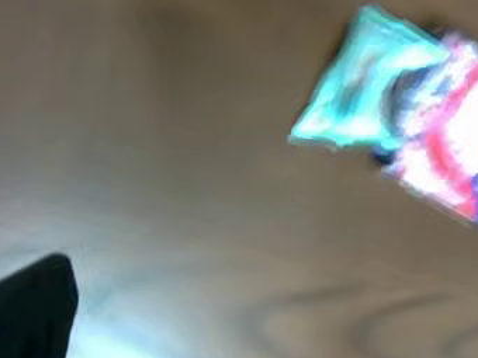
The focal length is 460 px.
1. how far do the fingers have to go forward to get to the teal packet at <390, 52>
267 millimetres in the pointing direction.
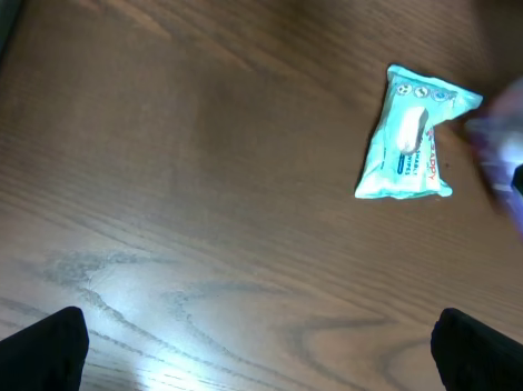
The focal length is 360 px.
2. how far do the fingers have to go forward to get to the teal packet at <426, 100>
283 millimetres in the pointing direction.
